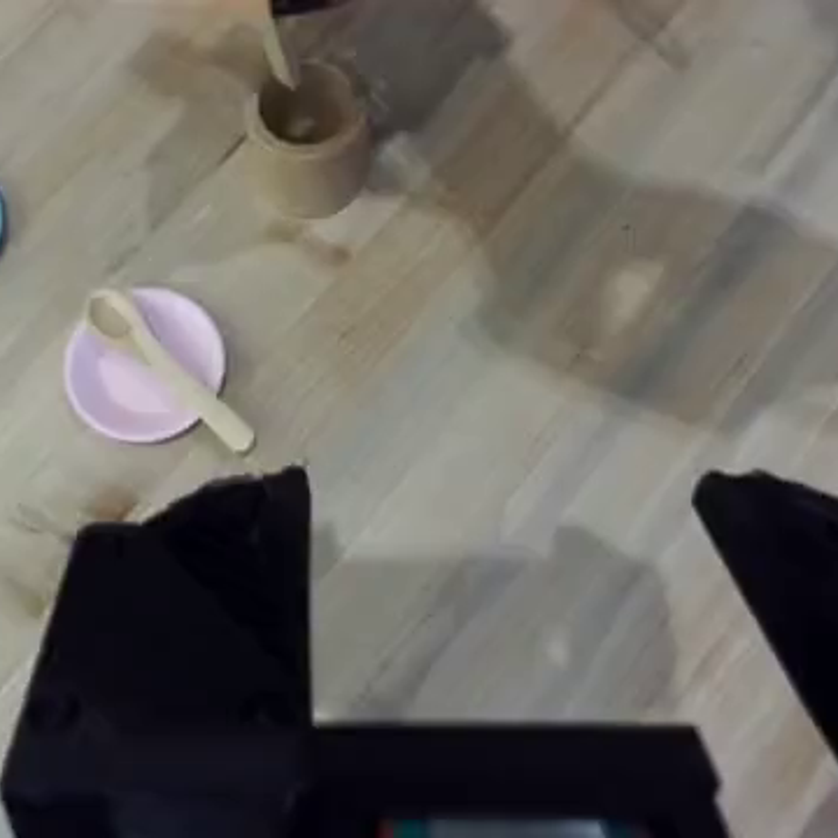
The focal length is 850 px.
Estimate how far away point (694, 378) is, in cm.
41.6
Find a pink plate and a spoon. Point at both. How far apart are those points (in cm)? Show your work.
Pink plate: pixel (124, 406), depth ≈ 41.8 cm
Spoon: pixel (115, 317), depth ≈ 42.1 cm
Offset across the image ≈ 4.4 cm
Depth offset = 42.1 − 41.8 = 0.3 cm
Distance = √(offset across the image² + depth offset²) = √(4.4² + 0.3²) = 4.4 cm
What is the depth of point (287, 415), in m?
0.419
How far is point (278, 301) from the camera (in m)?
0.434
